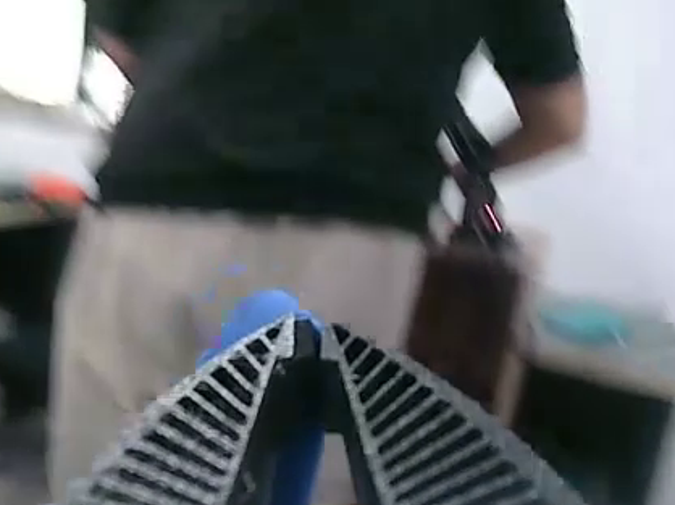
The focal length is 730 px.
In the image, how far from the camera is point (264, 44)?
549 millimetres

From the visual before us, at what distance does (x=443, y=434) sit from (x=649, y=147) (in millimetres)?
1446

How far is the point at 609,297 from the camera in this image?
144.5 cm

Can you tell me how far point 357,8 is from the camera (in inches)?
21.55

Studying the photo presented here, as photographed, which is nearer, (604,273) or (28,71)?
(604,273)

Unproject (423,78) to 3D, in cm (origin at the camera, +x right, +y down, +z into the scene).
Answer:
(7.0, -14.1, 58.4)

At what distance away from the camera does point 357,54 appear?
1.822 ft

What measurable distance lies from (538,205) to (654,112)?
0.287m

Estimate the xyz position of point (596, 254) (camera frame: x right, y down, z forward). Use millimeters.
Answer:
(519, 3, 1454)

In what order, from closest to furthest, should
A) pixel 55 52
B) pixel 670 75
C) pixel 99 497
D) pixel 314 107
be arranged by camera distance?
1. pixel 99 497
2. pixel 314 107
3. pixel 670 75
4. pixel 55 52

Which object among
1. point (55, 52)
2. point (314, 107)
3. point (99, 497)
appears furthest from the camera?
point (55, 52)

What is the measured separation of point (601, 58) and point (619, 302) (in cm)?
48.5

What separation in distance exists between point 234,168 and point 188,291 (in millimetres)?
104

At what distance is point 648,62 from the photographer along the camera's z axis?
1.392m

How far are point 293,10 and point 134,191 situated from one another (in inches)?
7.61

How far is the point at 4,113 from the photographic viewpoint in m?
1.580

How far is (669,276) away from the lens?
4.561ft

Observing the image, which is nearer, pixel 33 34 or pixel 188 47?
pixel 188 47

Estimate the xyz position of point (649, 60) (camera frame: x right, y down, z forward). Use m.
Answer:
(0.607, -0.373, 1.390)

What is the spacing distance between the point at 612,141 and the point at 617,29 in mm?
220

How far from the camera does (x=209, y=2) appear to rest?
561 mm

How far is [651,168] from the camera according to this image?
1399 mm

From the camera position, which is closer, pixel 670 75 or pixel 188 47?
pixel 188 47
